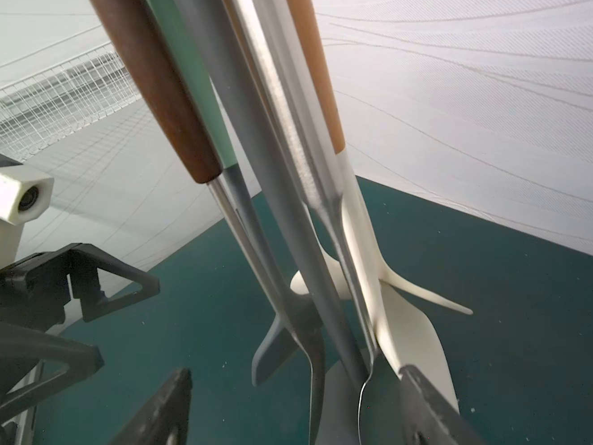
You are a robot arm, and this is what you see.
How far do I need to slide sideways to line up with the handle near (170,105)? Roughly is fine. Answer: Left 6 centimetres.
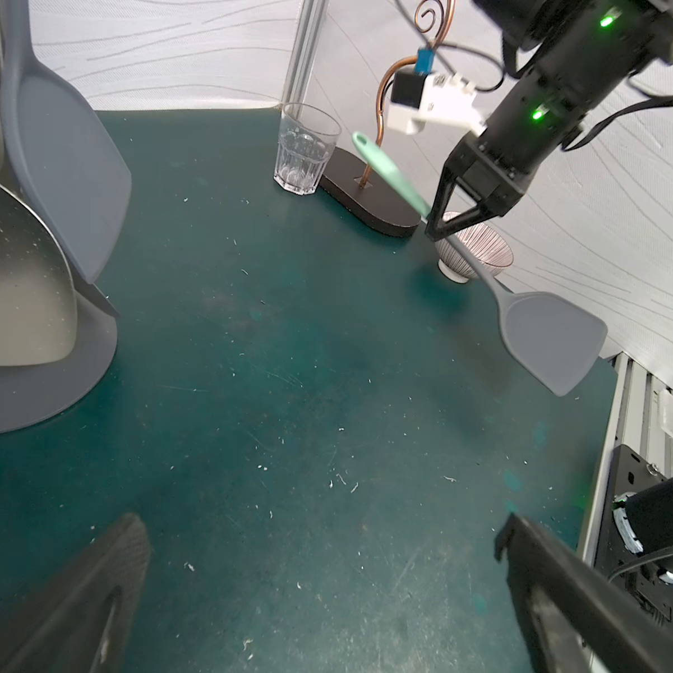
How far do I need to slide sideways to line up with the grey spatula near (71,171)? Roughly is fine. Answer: Left 13 centimetres.
